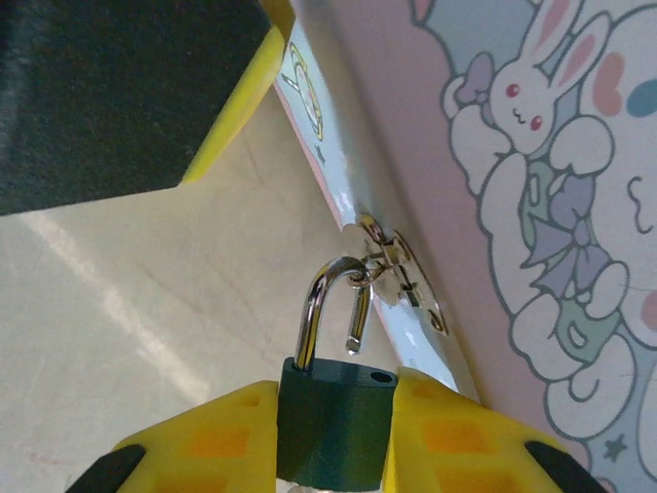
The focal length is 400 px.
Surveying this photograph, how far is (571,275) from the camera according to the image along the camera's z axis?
0.255 feet

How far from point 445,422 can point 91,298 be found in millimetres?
121

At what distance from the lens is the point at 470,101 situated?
7.0 cm

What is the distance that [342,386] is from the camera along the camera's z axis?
80 millimetres

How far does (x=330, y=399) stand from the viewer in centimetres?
8.0

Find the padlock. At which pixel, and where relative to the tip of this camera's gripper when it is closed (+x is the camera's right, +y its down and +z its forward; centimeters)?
(334, 421), offset (0.1, 0.0, -1.2)

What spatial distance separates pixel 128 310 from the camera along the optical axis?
0.139 m

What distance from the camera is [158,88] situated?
0.206 feet

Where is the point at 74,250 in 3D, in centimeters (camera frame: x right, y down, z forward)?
(-8.2, 0.1, 13.2)

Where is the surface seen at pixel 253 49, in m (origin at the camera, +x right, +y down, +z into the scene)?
(-0.012, -0.034, 0.068)

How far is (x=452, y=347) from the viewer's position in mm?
83

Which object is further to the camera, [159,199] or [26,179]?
[159,199]

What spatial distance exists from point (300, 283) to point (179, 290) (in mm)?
43

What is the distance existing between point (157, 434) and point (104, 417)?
101mm

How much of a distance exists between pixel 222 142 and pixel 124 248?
75 millimetres

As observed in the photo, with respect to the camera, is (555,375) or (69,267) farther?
(69,267)

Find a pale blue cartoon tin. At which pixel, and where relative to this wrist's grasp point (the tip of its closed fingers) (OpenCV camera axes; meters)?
(513,154), offset (0.032, -0.052, -0.021)

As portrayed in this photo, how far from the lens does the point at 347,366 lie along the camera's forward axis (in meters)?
0.090

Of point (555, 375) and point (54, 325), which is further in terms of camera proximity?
point (54, 325)
